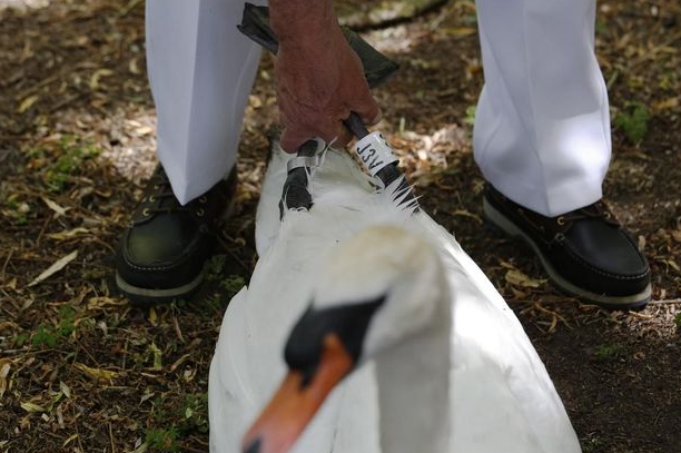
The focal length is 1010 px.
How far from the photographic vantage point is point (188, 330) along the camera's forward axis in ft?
9.05

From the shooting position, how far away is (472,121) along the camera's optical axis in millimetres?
3442

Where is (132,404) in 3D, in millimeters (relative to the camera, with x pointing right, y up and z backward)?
(-520, -446, -2545)

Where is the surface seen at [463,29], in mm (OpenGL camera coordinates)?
(489, 783, -4014)

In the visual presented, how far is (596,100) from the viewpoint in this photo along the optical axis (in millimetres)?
2684

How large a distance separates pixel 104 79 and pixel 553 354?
2025 millimetres

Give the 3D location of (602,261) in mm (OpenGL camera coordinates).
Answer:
(716, -94, -2755)

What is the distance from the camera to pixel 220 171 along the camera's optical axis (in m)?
2.83

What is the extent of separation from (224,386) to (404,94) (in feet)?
5.86

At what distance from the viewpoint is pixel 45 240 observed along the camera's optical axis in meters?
3.06

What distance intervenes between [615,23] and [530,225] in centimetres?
149

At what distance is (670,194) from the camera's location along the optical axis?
10.3 feet

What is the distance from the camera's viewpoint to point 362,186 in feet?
7.92

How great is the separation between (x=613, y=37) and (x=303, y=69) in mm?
2070

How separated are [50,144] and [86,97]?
0.32 m

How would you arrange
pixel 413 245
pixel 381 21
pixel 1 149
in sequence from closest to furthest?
pixel 413 245 → pixel 1 149 → pixel 381 21

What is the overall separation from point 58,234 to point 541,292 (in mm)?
1448

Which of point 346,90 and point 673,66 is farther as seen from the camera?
point 673,66

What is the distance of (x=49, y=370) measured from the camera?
2.62 metres

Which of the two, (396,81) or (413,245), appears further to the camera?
(396,81)

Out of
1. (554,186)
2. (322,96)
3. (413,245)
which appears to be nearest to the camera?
(413,245)

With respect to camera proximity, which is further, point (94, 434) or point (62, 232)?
point (62, 232)

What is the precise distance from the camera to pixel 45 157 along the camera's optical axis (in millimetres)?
3372
